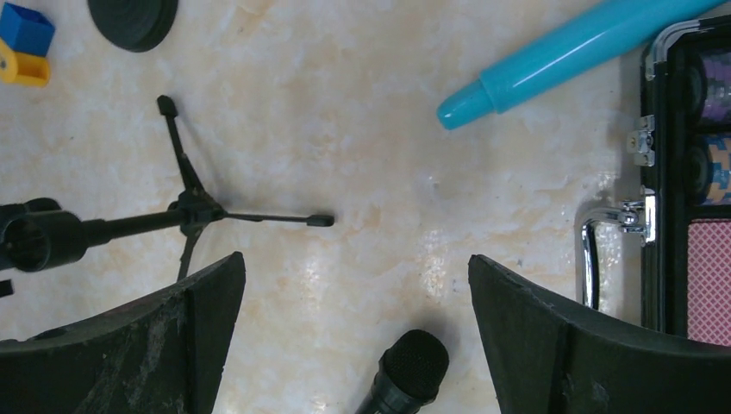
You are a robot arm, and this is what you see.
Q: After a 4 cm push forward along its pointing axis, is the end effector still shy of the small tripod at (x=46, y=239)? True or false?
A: False
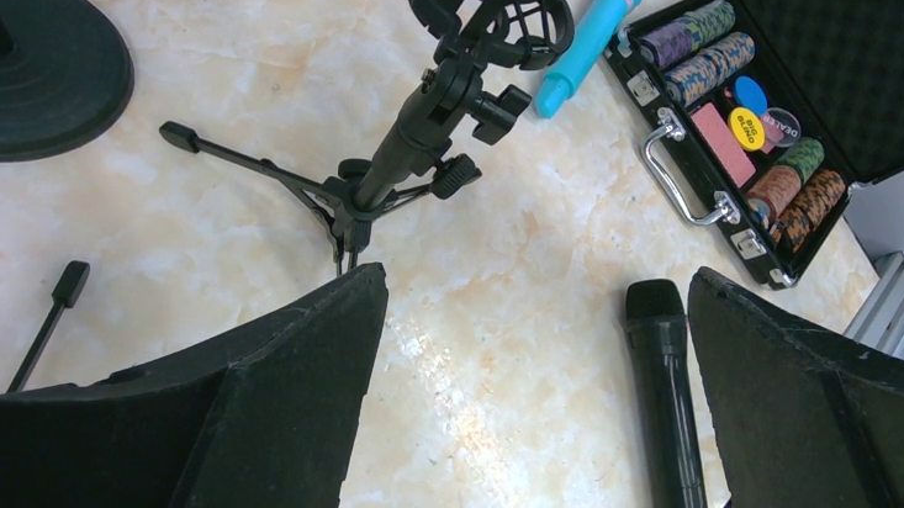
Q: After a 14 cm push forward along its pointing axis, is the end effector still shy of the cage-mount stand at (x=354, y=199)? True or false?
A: False
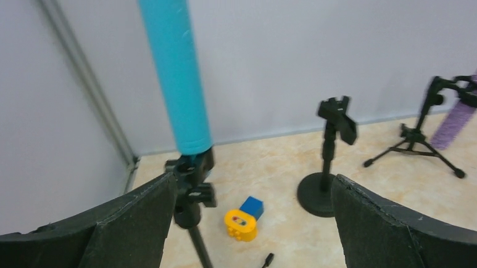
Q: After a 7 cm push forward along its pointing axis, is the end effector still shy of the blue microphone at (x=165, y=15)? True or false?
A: True
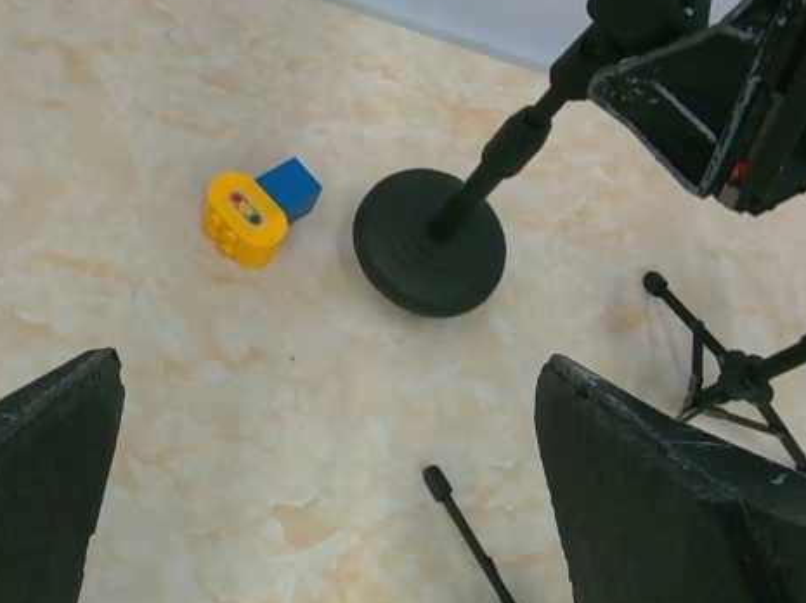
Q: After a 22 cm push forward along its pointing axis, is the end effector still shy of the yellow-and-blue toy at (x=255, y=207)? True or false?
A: True
